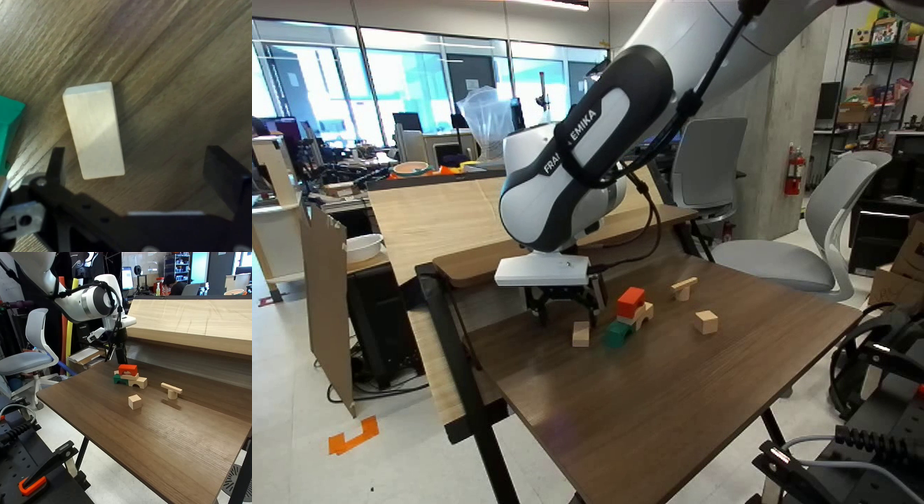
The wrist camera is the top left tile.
the pale rectangular wooden block at (95, 133) depth (from camera) = 15.2 centimeters
point (131, 132) depth = 17.1 centimeters
farther from camera (point (239, 217) vs point (120, 139)) = point (120, 139)
